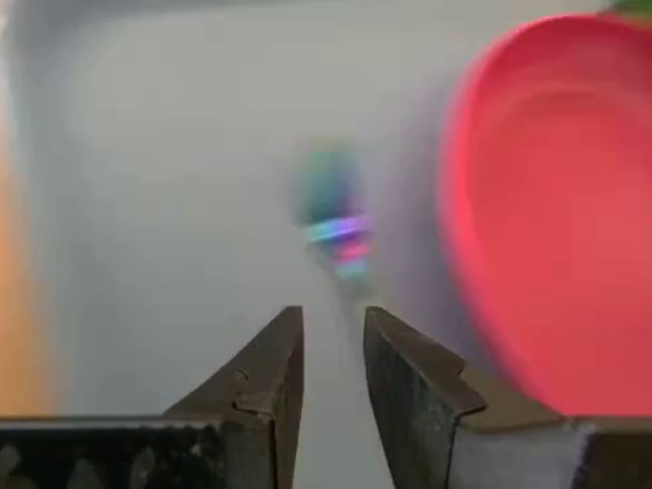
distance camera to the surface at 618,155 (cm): 27.1
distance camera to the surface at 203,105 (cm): 23.5
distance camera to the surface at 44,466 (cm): 3.4
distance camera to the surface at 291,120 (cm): 24.6
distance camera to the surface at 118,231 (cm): 19.8
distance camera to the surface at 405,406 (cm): 7.5
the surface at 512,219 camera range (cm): 23.5
